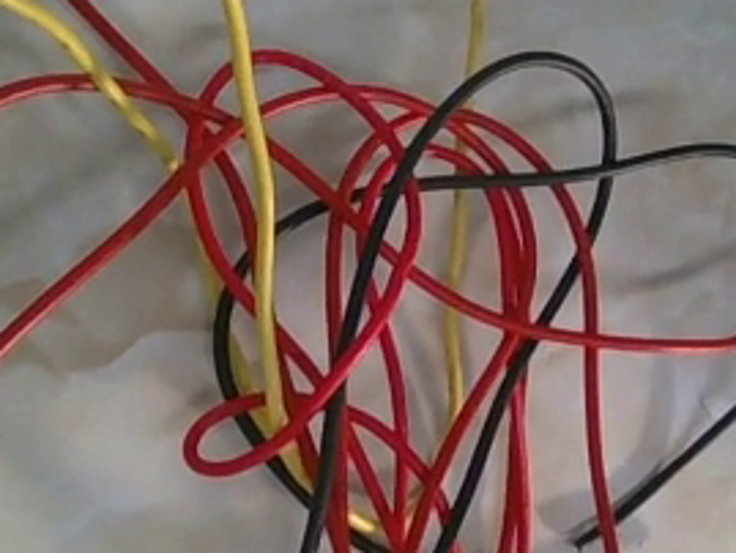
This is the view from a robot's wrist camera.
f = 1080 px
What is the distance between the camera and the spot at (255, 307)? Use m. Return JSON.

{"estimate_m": 0.205}

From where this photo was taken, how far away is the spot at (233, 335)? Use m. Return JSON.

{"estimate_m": 0.231}

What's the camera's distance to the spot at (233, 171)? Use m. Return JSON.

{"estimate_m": 0.233}

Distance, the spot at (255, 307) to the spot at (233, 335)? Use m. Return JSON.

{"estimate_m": 0.028}

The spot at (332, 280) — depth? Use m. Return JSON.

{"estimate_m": 0.234}

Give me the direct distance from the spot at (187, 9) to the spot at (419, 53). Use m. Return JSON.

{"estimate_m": 0.057}

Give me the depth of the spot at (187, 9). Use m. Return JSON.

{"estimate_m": 0.237}

